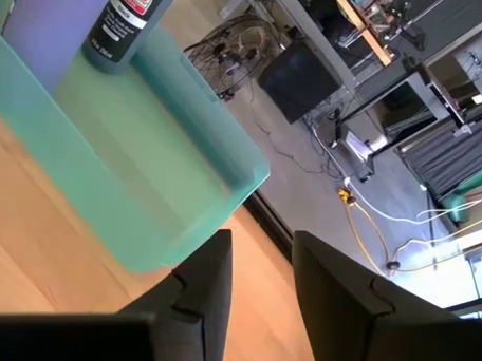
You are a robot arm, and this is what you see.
(1) How far to the left or right of where the gripper is pointing is the purple bottle near <49, 23>?
Solution: 135 millimeters to the left, roughly.
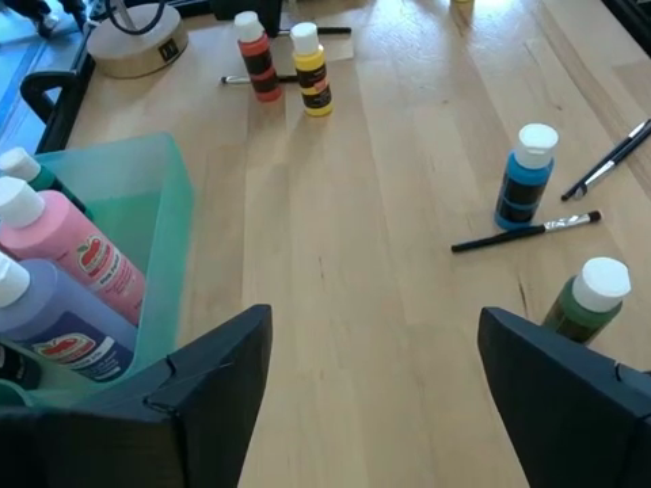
(2) How far to the left or right of where the gripper is pointing is the purple bottle near <38, 309>?
Solution: 183 millimeters to the left, roughly.
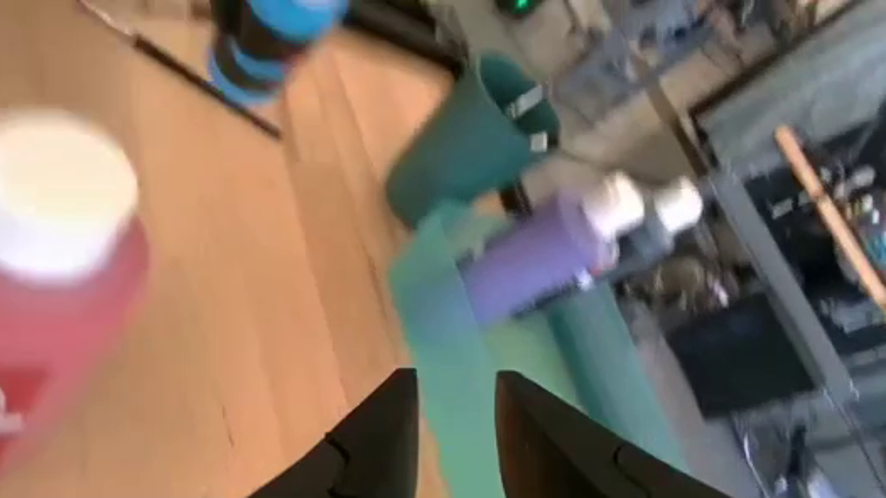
(3) How far to the left or right of where the gripper is pointing is the white cap near <51, 203>?
Solution: 79 millimeters to the left, roughly.
